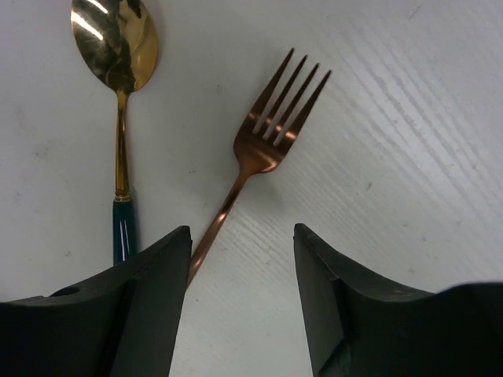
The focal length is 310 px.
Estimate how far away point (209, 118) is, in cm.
15.6
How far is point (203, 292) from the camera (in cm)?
19.3
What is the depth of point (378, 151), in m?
0.153
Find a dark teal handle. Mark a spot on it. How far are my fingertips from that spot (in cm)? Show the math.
Where the fingertips would meet: at (242, 231), depth: about 14.9 cm
Dark teal handle: at (124, 223), depth: about 17.3 cm
Forward = object depth - fingertip depth = 17.3 - 14.9 = 2.4 cm
Right of the fingertips: about -6.7 cm
Down from the fingertips: about -0.1 cm
Total distance = sqrt(forward^2 + right^2 + down^2) = sqrt(2.4^2 + (-6.7)^2 + (-0.1)^2) = 7.1 cm
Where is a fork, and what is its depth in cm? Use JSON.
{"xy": [261, 148], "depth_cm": 15.6}
